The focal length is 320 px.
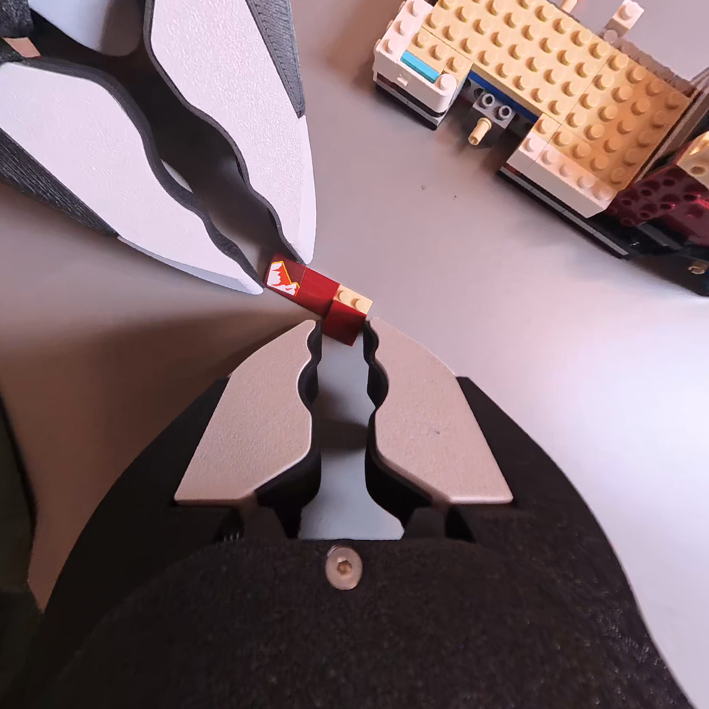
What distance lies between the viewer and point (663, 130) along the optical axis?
0.392 feet

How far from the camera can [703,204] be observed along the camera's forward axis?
0.349ft

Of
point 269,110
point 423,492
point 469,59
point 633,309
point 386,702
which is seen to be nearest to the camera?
point 386,702

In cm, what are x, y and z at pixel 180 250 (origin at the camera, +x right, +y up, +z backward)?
(-6.2, 3.7, -10.9)

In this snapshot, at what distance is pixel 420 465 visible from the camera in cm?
7.1

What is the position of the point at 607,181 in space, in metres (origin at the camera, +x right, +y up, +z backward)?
(0.095, 0.065, -0.122)

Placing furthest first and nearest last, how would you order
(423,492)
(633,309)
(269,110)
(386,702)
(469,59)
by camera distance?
1. (633,309)
2. (469,59)
3. (269,110)
4. (423,492)
5. (386,702)

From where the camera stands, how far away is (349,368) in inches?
5.88

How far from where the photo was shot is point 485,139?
13.7 centimetres

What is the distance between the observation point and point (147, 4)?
70 millimetres

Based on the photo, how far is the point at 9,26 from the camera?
0.065m

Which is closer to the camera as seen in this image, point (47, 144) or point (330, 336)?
point (47, 144)

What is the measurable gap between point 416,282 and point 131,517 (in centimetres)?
12.8

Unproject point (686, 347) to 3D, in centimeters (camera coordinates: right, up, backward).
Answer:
(14.5, 0.3, -14.6)

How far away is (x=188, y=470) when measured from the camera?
0.068 meters

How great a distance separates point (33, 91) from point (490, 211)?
6.06 inches

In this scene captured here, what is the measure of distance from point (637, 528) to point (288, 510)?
170 mm

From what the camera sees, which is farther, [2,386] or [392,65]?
[2,386]

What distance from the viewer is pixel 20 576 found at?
0.158 meters

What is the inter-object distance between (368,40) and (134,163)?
4.67 inches

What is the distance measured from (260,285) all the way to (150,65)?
0.113m

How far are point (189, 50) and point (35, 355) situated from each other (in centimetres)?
15.7

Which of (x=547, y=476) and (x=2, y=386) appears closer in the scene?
(x=547, y=476)
